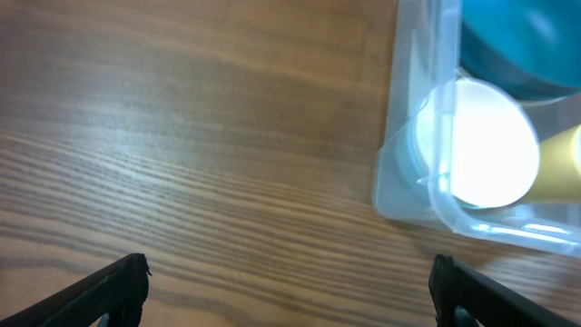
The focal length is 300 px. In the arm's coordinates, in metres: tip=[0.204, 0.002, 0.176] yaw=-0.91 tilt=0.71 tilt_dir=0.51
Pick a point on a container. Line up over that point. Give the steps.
Container: at (414, 199)
Where the gripper would land: (262, 247)
Gap right in the picture ≈ 0.135 m
Gap up in the picture ≈ 0.045 m
Picture right, in the arm's axes = (cos(yaw), sin(yaw)) = (cos(-0.91), sin(-0.91)) = (0.614, -0.790)
Picture up, in the arm's axes = (-sin(yaw), cos(yaw)) = (0.790, 0.614)
Move = gap right * picture right + gap up * picture up = 0.135 * (0.614, -0.790) + 0.045 * (0.790, 0.614) = (0.118, -0.079) m
Target = tip + move = (0.204, 0.002) + (0.118, -0.079) = (0.322, -0.077) m
Distance to move = sqrt(0.118^2 + (-0.079)^2) = 0.142 m
Already lined up (within 0.02 m)? 0.142 >= 0.02, so no
